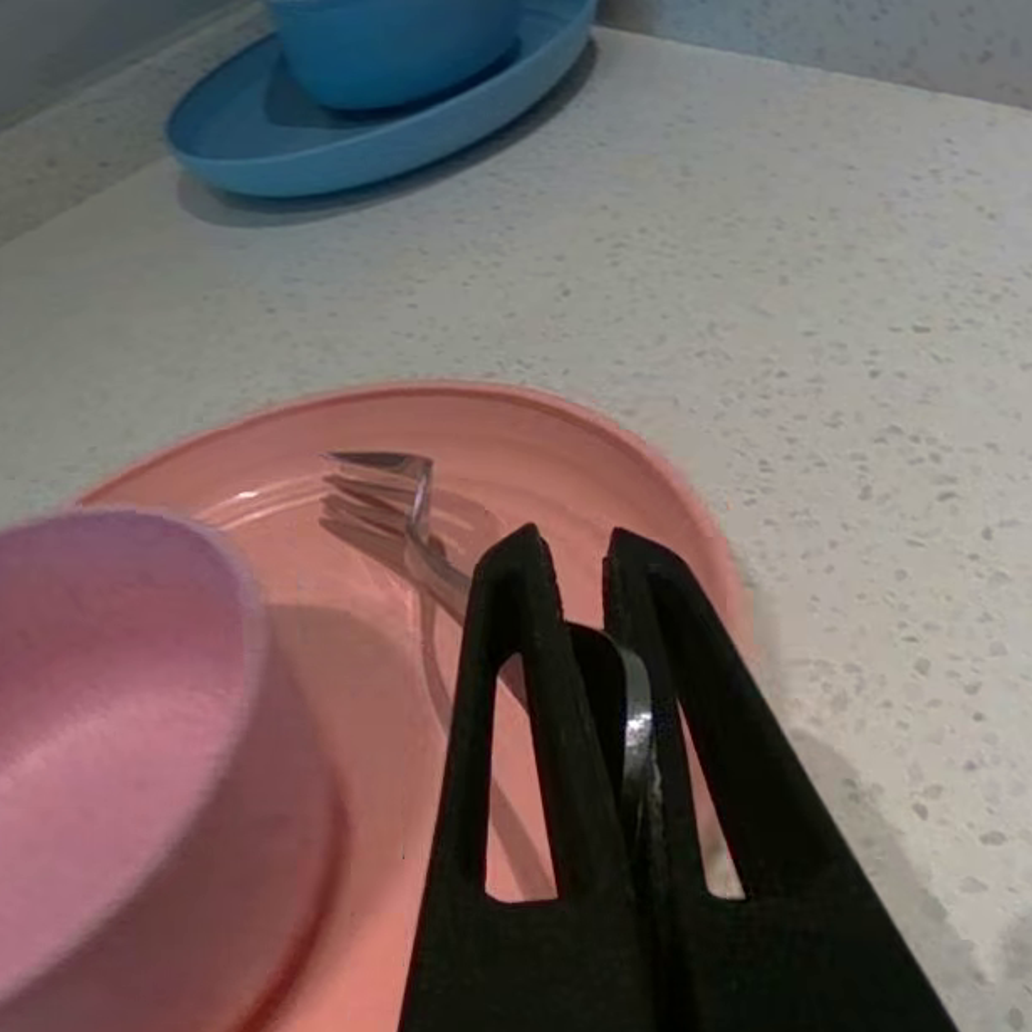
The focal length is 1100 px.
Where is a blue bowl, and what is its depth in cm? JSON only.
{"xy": [381, 52], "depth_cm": 46.8}
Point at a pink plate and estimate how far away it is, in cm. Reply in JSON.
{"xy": [373, 665], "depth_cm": 24.8}
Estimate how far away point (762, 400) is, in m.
0.304
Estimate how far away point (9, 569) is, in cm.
23.3
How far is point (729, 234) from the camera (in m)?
0.369
